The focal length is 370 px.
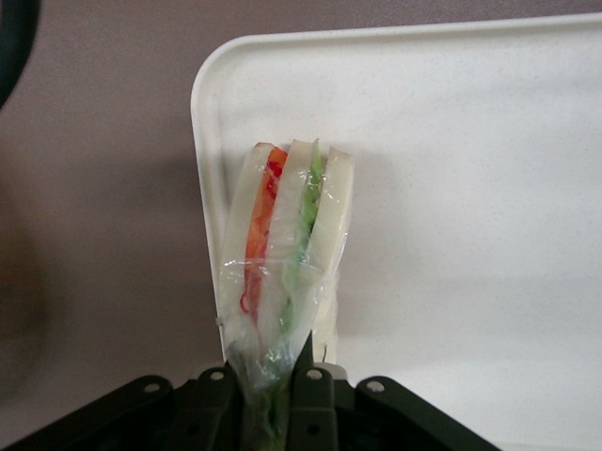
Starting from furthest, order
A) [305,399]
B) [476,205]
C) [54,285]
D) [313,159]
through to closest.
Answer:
[54,285] > [476,205] > [313,159] > [305,399]

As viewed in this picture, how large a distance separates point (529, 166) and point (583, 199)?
0.034 metres

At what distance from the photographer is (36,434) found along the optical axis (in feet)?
0.294

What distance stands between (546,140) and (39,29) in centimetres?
26.9

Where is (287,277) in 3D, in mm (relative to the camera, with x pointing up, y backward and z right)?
(-18, -138, -6)

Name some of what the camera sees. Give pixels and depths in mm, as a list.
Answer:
- wrapped sandwich [287,272]: 139 mm

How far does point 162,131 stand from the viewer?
0.204 meters

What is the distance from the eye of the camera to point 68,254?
0.781ft

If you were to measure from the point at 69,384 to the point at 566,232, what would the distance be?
35.0 centimetres

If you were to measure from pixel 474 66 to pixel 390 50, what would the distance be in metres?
0.040

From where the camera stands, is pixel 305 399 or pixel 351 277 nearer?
pixel 305 399

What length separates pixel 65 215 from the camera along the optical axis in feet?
0.752

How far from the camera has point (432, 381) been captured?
0.231m

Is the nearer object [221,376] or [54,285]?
[221,376]

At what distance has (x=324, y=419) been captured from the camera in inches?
3.51

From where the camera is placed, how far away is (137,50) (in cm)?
19.1

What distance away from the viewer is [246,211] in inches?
6.12

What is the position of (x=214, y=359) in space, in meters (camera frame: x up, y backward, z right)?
(-0.089, -0.251, -0.061)
